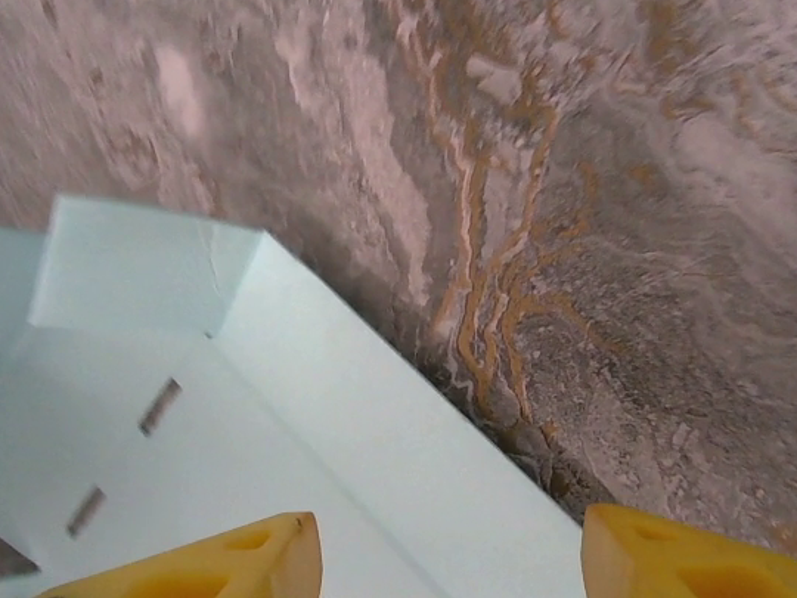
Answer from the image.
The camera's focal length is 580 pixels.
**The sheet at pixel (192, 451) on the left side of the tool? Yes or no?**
Yes.

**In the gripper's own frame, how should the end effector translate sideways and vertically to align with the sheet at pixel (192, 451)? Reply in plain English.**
The alignment correction needed for the sheet at pixel (192, 451) in gripper coordinates is 7.5 cm to the left and 3.5 cm down.

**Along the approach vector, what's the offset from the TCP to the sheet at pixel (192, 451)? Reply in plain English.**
Ignoring sideways offset, the sheet at pixel (192, 451) is ahead of the fingertips along the gripper's pointing direction by 6.6 cm.

